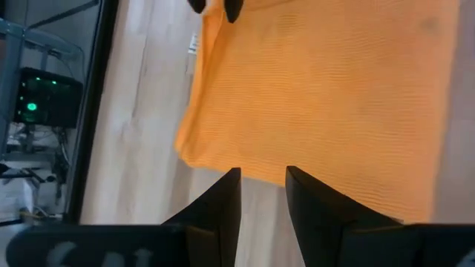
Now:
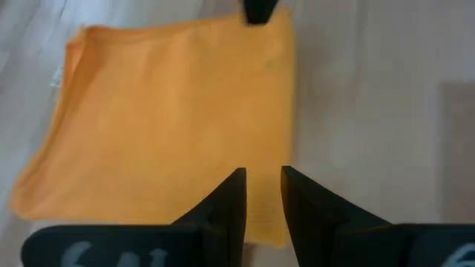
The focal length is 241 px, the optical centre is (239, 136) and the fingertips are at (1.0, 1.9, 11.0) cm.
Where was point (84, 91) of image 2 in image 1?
[220, 56]
